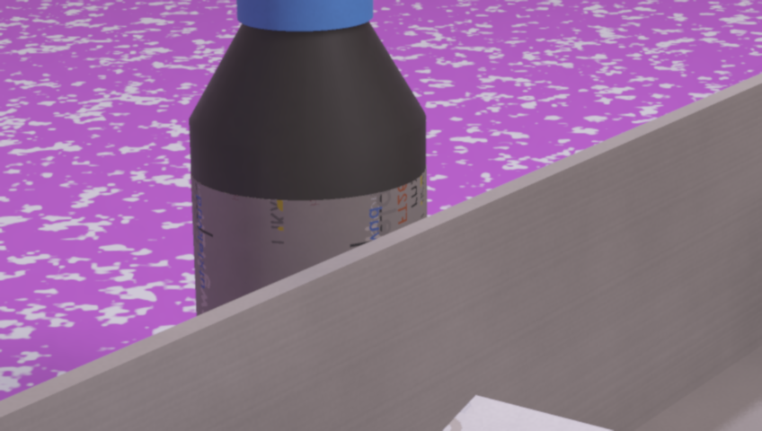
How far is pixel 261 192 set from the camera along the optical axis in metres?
0.429

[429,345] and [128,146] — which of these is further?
[128,146]

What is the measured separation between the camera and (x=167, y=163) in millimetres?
714

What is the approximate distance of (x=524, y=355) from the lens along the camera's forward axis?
42.7 cm

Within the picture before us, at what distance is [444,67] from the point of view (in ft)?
2.798

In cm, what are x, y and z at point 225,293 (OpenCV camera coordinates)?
(-3.4, 1.7, 44.1)

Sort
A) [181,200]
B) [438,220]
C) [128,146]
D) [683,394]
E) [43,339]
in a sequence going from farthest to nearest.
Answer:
[128,146] > [181,200] > [43,339] > [683,394] > [438,220]

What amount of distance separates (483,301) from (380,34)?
0.519 metres

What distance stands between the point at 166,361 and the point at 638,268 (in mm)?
162

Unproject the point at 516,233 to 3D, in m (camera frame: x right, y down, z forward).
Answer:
(0.028, 0.004, 0.416)

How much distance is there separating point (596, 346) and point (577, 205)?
1.45 inches

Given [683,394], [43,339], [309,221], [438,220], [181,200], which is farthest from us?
[181,200]

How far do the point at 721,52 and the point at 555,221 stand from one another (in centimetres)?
46.6

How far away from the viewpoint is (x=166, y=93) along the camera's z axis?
814mm

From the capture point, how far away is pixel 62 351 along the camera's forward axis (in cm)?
53.7

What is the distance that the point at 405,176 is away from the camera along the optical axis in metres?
0.438

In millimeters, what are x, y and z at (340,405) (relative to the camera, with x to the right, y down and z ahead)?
(-8, 35, 374)

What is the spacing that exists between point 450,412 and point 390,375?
2.5 centimetres

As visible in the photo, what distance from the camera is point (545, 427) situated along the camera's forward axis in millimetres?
351

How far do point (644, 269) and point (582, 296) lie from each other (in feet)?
0.092

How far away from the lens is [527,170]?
70.1 cm

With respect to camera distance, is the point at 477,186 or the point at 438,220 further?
the point at 477,186

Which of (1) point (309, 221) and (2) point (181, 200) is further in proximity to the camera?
(2) point (181, 200)
